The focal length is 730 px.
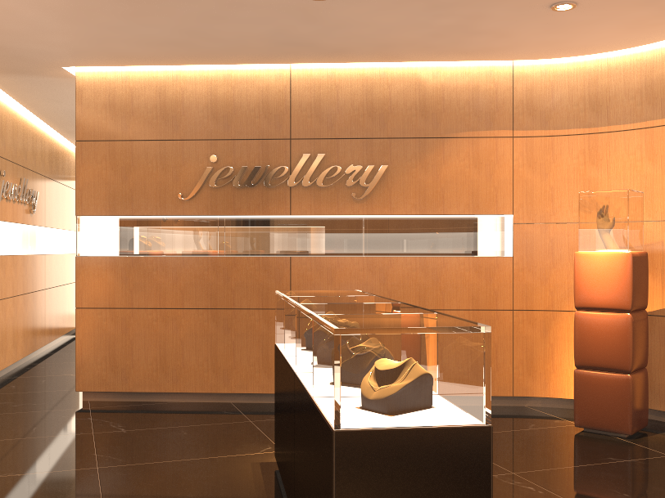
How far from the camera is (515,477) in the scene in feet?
16.0

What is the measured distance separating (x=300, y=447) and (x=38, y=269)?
766cm

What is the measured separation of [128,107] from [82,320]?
216 centimetres

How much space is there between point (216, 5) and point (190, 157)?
2083mm

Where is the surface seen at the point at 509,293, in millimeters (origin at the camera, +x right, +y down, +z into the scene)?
(1701, 425, 7043)

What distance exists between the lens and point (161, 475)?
4819mm

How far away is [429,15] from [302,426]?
11.4 ft

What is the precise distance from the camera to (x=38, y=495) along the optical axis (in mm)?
4391

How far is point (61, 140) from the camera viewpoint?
11.7 meters

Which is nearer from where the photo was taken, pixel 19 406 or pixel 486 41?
pixel 486 41

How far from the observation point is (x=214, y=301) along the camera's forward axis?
7.10 metres

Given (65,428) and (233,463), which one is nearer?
(233,463)

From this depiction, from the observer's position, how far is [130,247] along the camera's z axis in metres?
7.13

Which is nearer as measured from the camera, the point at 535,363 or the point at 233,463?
the point at 233,463

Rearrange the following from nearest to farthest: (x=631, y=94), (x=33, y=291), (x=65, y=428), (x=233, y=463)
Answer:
(x=233, y=463), (x=65, y=428), (x=631, y=94), (x=33, y=291)

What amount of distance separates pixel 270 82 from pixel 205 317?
7.88ft

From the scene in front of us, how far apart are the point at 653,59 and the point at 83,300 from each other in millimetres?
5761

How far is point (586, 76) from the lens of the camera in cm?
688

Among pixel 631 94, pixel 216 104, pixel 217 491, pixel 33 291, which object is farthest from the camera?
pixel 33 291

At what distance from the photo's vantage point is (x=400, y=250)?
7.07 metres

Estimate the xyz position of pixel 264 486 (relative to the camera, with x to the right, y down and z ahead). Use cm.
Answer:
(-43, 152, 463)

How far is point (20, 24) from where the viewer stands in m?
5.71

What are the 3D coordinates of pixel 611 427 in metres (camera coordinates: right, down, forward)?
(2.24, 1.44, 5.94)
